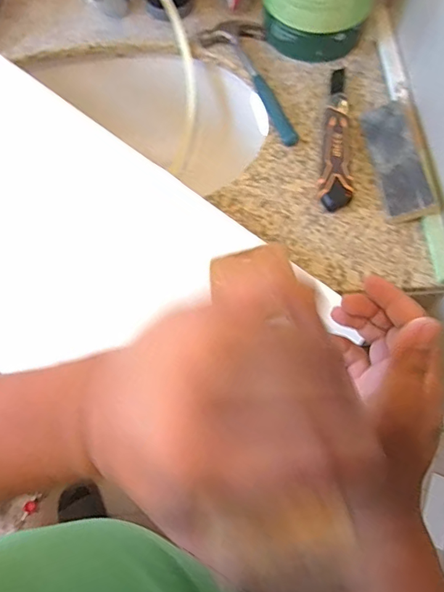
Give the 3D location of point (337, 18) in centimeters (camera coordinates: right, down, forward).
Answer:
(16.4, -39.6, 65.8)

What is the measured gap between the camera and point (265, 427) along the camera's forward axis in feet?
0.50

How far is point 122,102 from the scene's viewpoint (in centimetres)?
78.6

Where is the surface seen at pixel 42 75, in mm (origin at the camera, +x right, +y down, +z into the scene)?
(-292, -358, 747)

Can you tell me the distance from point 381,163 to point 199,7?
16.55 inches

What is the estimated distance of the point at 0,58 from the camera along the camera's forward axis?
0.68m

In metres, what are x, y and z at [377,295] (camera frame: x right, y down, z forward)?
(0.106, -0.001, 0.314)

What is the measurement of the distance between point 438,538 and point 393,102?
1114mm

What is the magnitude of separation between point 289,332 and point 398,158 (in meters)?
0.51

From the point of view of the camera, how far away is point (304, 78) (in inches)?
27.61

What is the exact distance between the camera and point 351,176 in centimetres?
62.3

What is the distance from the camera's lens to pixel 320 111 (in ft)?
2.22

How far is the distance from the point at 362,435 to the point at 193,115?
2.420 ft

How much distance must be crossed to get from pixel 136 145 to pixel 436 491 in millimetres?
1151

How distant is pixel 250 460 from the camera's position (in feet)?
0.50

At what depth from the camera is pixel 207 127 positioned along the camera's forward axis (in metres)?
0.82

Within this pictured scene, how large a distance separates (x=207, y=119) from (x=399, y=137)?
1.127 ft

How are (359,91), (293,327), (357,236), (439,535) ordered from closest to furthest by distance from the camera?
1. (293,327)
2. (357,236)
3. (359,91)
4. (439,535)

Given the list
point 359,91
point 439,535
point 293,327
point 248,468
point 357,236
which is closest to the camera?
point 248,468

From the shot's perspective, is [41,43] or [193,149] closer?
[41,43]

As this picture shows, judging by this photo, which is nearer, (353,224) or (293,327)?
(293,327)

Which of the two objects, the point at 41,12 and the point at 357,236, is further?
the point at 41,12

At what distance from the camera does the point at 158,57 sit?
74.8 cm
